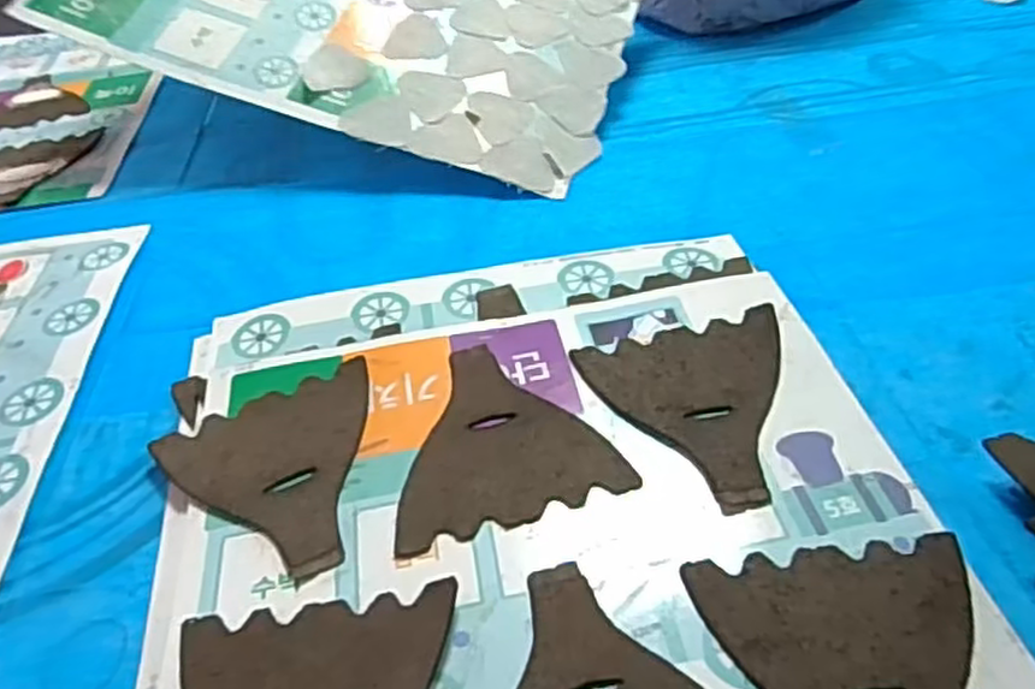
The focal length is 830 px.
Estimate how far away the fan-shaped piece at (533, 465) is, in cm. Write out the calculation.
Opposite edges: (394, 547), (640, 475)
Physical span ≈ 15.1 cm
Span in pixels = √((640 - 394)² + (547 - 475)²) = 256 px
Distance = focal length · physical span / span in pixels = 830 · 15.1 / 256 = 49.0 cm
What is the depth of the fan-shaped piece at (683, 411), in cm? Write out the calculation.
Opposite edges: (751, 308), (750, 510)
Physical span ≈ 11.9 cm
Span in pixels = √((751 - 750)² + (510 - 308)²) = 202 px
Distance = focal length · physical span / span in pixels = 830 · 11.9 / 202 = 48.9 cm
